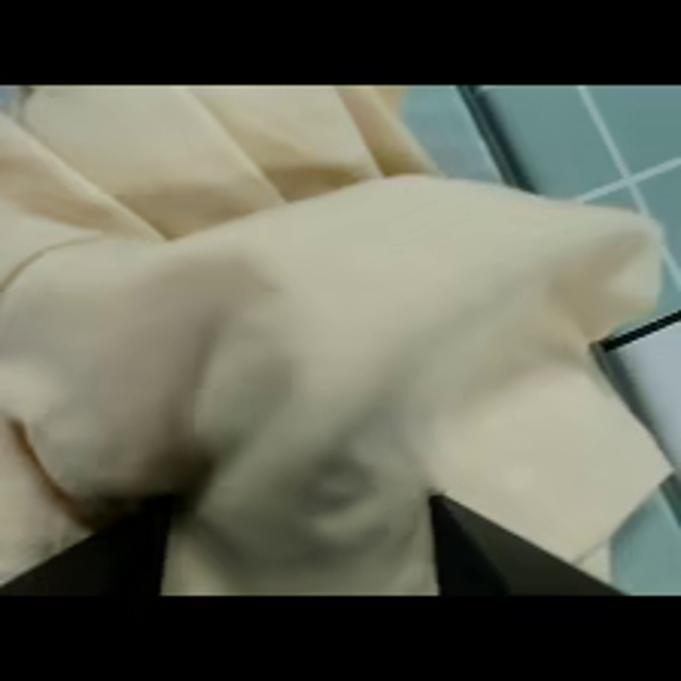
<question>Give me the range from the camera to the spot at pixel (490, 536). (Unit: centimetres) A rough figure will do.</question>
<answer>16 centimetres</answer>
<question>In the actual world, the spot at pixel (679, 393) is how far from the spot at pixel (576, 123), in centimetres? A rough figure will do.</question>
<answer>11 centimetres</answer>
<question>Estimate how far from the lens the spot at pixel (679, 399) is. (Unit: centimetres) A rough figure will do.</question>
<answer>25 centimetres</answer>
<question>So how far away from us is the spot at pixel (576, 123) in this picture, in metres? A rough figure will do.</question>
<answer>0.28 metres</answer>
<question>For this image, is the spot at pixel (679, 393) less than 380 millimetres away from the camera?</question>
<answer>yes</answer>
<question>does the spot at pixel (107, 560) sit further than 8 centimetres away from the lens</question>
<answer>yes</answer>
